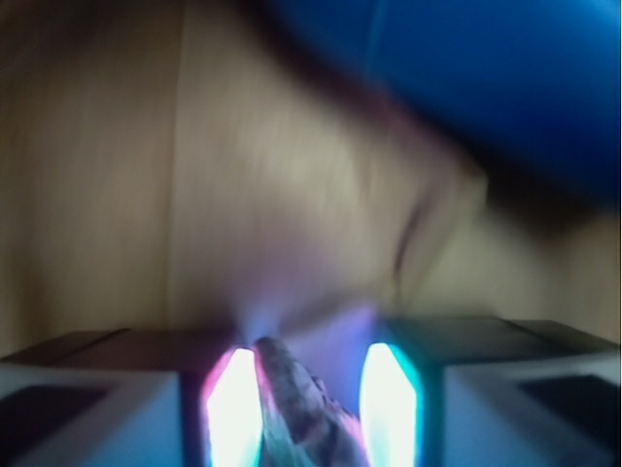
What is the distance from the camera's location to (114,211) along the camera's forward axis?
70mm
